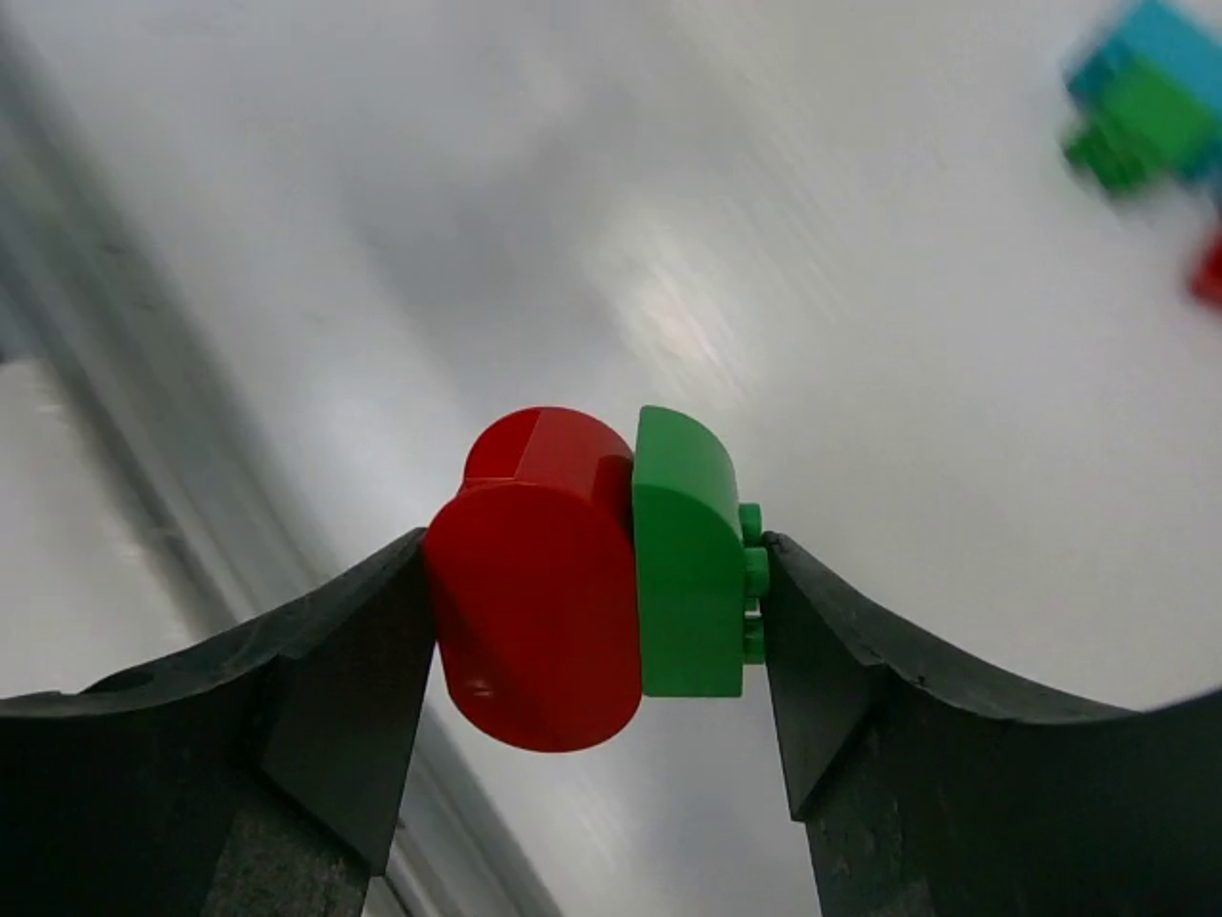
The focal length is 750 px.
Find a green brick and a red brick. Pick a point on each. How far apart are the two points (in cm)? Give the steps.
Green brick: at (688, 554), depth ≈ 12.8 cm
Red brick: at (539, 583), depth ≈ 13.3 cm
Difference across the image ≈ 2.7 cm
Depth difference = 13.3 - 12.8 = 0.5 cm
Distance = √(difference across the image² + depth difference²) = √(2.7² + 0.5²) = 2.7 cm
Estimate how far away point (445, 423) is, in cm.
29.9
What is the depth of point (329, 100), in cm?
30.7
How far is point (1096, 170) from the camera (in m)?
0.263
